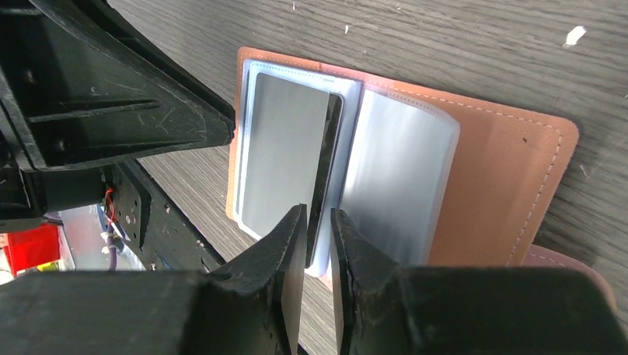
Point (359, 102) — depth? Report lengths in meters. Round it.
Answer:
0.14
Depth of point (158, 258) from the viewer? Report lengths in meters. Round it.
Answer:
0.32
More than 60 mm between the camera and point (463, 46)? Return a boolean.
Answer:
true
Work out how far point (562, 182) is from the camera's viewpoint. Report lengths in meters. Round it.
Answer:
0.10
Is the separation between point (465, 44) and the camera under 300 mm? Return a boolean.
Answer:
true
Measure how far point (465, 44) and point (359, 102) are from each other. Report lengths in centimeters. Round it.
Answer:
4
